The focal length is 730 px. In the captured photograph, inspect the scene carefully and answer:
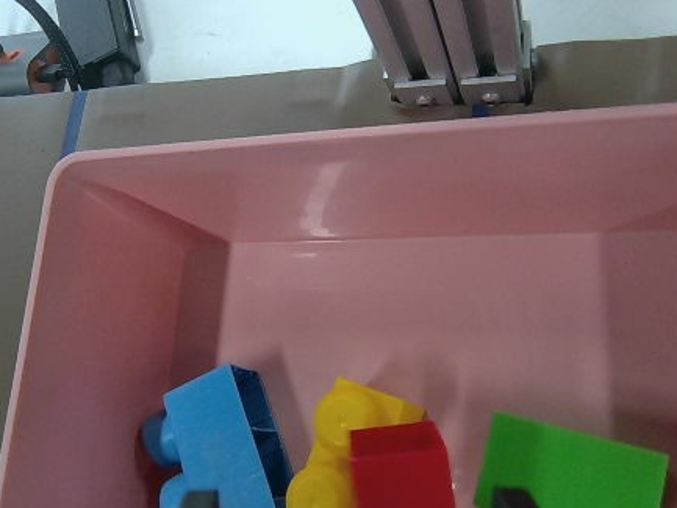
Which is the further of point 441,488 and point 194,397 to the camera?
point 194,397

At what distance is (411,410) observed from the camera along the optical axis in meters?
0.299

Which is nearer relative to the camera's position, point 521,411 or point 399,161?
point 399,161

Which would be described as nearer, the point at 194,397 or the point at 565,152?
the point at 565,152

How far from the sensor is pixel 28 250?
427mm

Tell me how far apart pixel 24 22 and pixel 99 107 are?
172 mm

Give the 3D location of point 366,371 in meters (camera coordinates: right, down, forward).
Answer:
(0.013, 0.055, 0.342)

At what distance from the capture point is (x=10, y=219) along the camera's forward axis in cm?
43.7

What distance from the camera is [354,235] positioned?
0.356 meters

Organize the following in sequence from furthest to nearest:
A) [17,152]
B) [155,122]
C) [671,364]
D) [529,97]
[17,152]
[155,122]
[529,97]
[671,364]

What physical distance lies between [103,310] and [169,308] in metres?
0.052

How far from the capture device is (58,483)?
0.973ft

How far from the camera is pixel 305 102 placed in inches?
15.58

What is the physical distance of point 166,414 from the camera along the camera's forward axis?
0.338m

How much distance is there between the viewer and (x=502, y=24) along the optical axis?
298 mm

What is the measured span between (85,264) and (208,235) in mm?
74

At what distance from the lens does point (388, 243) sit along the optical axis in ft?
1.168

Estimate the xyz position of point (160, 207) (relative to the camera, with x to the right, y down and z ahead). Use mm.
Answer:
(-85, -22, 343)

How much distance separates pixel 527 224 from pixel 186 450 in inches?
7.17

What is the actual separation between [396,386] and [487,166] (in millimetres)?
116

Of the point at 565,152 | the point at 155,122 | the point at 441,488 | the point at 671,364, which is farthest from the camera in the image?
the point at 155,122

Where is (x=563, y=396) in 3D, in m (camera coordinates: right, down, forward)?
(0.096, 0.061, 0.314)

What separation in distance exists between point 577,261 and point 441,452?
0.442ft
